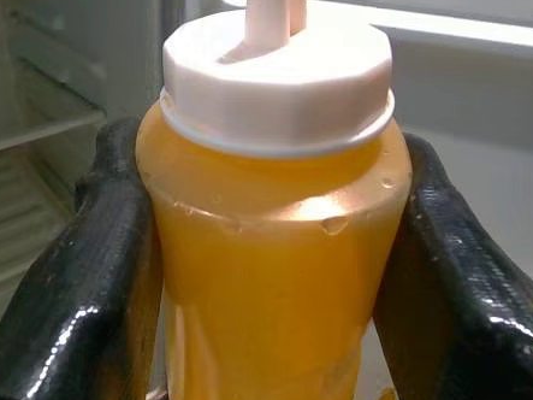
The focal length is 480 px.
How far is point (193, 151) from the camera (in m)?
0.068
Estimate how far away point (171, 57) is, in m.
0.066
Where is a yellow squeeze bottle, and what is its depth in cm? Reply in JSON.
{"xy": [274, 160], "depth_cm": 6.3}
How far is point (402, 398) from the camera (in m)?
0.074
